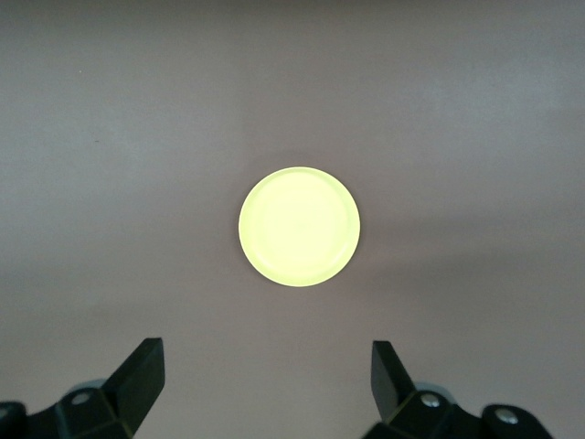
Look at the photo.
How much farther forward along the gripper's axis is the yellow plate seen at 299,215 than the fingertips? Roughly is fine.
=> 39cm.
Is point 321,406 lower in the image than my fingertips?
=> Yes.
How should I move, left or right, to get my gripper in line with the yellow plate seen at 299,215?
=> Right.
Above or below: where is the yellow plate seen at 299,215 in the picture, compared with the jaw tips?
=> Above.
